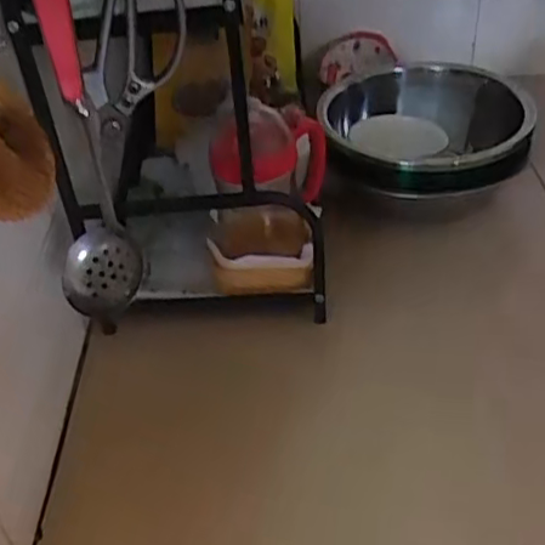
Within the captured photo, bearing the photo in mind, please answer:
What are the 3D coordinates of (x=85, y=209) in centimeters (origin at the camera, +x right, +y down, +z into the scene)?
(-15.9, -5.4, 61.1)

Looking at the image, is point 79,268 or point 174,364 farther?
point 174,364

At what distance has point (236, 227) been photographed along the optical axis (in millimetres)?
711

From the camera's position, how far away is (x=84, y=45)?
513 mm

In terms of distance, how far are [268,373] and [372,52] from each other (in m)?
0.46

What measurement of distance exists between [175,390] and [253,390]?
7.8 centimetres

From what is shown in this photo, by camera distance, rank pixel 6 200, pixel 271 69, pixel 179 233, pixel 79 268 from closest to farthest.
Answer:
pixel 6 200
pixel 79 268
pixel 179 233
pixel 271 69

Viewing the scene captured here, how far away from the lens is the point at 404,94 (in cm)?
90.8

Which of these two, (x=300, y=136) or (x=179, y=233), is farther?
(x=179, y=233)

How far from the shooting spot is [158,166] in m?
0.88

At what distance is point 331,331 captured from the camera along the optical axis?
706mm

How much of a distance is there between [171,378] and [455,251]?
1.172ft

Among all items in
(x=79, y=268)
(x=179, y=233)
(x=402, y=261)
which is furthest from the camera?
(x=402, y=261)

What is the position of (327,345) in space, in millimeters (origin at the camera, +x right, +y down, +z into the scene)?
(53, 71, 710)

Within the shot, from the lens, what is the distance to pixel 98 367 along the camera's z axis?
0.71m

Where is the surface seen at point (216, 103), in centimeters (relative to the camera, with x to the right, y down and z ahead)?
(-6.6, -19.8, 84.9)

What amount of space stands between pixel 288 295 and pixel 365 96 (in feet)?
0.95

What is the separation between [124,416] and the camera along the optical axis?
2.389 ft

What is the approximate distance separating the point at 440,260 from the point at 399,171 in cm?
16.4

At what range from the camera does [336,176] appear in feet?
2.56

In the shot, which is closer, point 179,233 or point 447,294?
point 179,233

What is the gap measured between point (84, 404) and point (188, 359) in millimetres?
116

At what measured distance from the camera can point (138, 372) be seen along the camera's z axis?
28.21 inches
